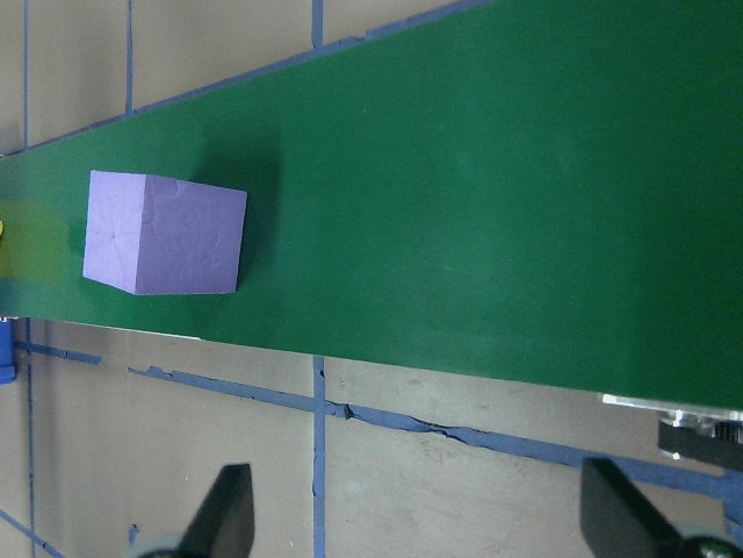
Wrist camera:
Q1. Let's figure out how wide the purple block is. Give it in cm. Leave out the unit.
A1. 8.1

